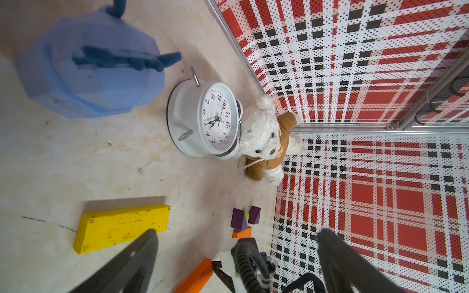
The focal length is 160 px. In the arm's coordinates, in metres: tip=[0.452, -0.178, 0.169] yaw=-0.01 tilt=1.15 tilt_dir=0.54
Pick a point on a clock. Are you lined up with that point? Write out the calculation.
Clock: at (204, 110)
Where the gripper would land if lowered straight down: (103, 201)
Offset right in the image: about 0.095 m
Offset up in the image: about 0.099 m
Image right, in the arm's axes = (cos(yaw), sin(yaw)) = (cos(-0.01), sin(-0.01)) = (1.000, -0.010)
Image up, in the arm's axes = (-sin(yaw), cos(yaw)) = (0.010, 1.000)
Move = offset right * image right + offset up * image up = 0.095 * (1.000, -0.010) + 0.099 * (0.010, 1.000) = (0.096, 0.098) m
Goal = tip + move = (0.452, -0.178) + (0.096, 0.098) = (0.548, -0.080) m
Length of the move = sqrt(0.096^2 + 0.098^2) = 0.137 m
Lined up (within 0.02 m)? 0.137 >= 0.02, so no
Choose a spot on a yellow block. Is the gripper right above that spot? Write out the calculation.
Yellow block: at (106, 229)
Where the gripper would land if lowered straight down: (103, 201)
Offset right in the image: about -0.002 m
Offset up in the image: about -0.023 m
Image right, in the arm's axes = (cos(yaw), sin(yaw)) = (cos(-0.01), sin(-0.01)) = (1.000, -0.010)
Image up, in the arm's axes = (-sin(yaw), cos(yaw)) = (0.010, 1.000)
Move = offset right * image right + offset up * image up = -0.002 * (1.000, -0.010) + (-0.023) * (0.010, 1.000) = (-0.002, -0.023) m
Goal = tip + move = (0.452, -0.178) + (-0.002, -0.023) = (0.450, -0.201) m
Length of the move = sqrt((-0.002)^2 + (-0.023)^2) = 0.023 m
Lined up (within 0.02 m)? 0.023 >= 0.02, so no
